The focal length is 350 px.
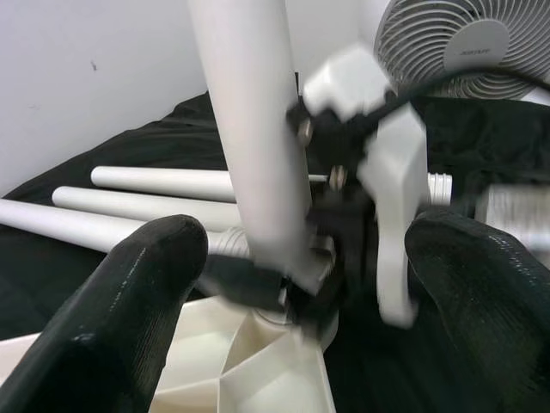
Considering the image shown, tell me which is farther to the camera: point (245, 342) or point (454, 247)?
point (245, 342)

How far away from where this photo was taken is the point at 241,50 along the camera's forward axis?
13.5 centimetres

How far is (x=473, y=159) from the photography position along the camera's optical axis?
0.400 metres

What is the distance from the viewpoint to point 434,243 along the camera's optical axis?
3.41 inches

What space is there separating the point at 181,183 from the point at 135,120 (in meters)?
0.276

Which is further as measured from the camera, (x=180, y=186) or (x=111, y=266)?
(x=180, y=186)

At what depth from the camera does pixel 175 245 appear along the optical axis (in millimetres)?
81

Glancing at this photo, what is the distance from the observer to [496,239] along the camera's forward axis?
69mm

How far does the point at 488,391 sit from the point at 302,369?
14.7 centimetres

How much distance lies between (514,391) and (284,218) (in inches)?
4.70

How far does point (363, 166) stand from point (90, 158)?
0.492 meters

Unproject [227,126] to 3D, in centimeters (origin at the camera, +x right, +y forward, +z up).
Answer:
(-2.2, 15.4, 3.5)

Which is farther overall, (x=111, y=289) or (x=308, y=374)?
(x=308, y=374)

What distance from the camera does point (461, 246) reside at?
0.075 m

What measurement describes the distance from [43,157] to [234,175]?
0.450 metres

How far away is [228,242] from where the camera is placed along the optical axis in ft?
0.747

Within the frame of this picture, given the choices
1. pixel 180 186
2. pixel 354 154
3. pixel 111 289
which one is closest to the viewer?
pixel 111 289

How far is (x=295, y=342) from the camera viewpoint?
0.662ft

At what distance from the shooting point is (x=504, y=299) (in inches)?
2.54

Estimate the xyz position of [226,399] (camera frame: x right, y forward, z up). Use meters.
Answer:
(-0.027, 0.185, -0.104)

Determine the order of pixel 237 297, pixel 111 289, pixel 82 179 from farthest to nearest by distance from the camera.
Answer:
pixel 82 179 > pixel 237 297 > pixel 111 289

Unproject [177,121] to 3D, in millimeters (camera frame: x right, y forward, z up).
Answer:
(-175, 611, 148)

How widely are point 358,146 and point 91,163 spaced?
48.2 centimetres
